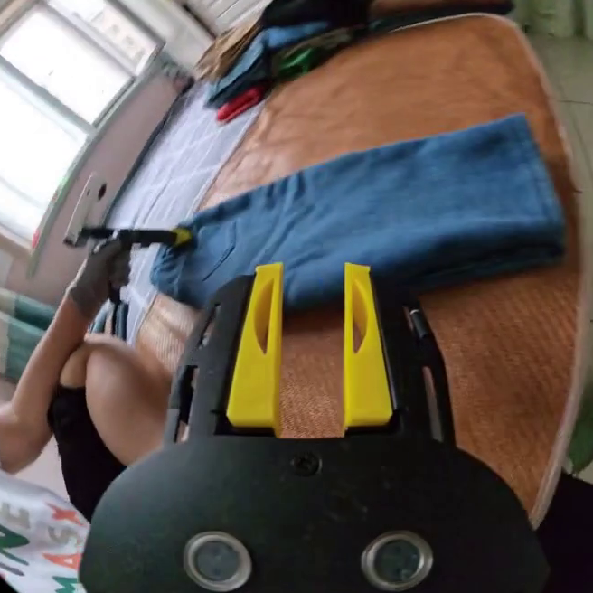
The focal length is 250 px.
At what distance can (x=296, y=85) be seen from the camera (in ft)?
1.754

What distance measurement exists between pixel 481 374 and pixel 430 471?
0.547 feet

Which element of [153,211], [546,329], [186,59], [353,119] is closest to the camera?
[546,329]

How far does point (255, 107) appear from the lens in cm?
63.1

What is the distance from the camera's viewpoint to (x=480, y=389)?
0.521 ft

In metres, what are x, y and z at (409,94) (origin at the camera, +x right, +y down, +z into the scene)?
(0.175, -0.323, 0.298)

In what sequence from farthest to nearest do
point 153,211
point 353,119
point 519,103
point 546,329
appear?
point 153,211, point 353,119, point 519,103, point 546,329

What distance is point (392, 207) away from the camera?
0.242 metres

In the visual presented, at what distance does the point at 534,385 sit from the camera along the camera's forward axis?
13.4cm

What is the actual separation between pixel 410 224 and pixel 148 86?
2392 mm

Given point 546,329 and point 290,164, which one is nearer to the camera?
point 546,329

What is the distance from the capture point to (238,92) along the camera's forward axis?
62.8 centimetres

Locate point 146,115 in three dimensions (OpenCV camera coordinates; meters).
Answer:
(-1.246, -1.376, 1.502)

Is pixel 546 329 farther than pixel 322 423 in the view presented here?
No

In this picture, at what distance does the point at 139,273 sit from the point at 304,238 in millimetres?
610

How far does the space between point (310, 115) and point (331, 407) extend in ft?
1.702

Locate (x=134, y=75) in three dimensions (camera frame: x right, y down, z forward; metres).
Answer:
(-1.487, -1.812, 1.399)

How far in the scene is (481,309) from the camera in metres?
0.174

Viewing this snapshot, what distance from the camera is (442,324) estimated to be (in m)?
0.191

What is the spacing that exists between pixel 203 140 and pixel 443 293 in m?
0.950

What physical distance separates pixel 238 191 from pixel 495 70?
0.526 meters

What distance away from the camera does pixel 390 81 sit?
0.335 m

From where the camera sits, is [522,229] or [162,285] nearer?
[522,229]
